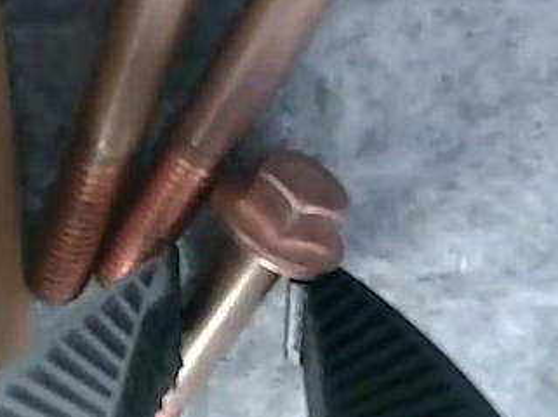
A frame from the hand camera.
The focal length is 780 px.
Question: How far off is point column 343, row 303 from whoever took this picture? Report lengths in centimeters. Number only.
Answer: 11.2

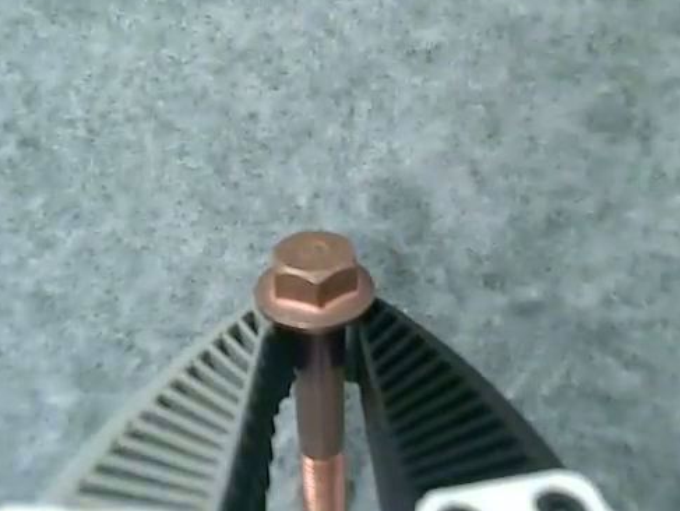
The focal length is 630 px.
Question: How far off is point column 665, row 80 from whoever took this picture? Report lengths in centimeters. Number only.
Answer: 15.5

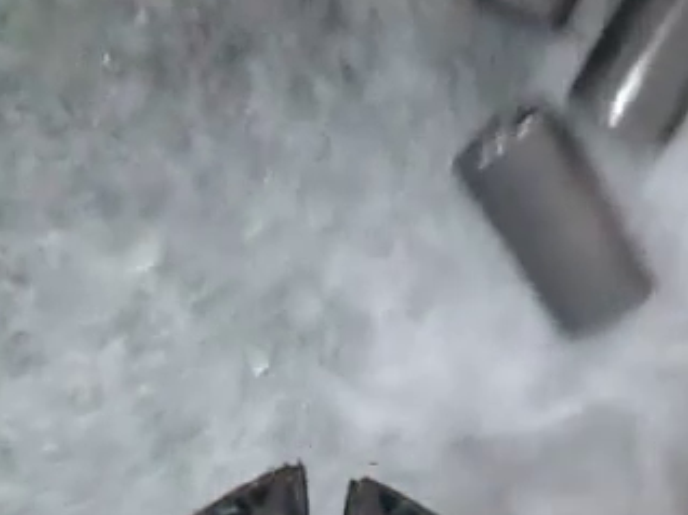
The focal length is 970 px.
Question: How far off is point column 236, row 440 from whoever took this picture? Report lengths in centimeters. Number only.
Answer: 17.5

